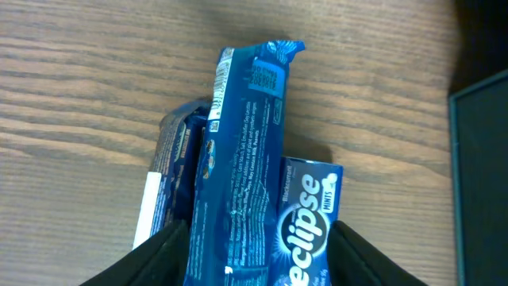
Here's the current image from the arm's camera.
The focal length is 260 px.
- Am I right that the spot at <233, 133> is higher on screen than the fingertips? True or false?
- True.
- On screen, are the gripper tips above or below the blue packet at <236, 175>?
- In the photo, the gripper tips are below the blue packet at <236, 175>.
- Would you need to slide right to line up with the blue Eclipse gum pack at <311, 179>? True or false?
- True
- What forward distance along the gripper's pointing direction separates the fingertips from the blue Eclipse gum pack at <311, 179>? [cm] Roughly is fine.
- 6 cm.
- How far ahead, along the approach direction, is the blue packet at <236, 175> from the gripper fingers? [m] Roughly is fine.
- Around 0.04 m to go.
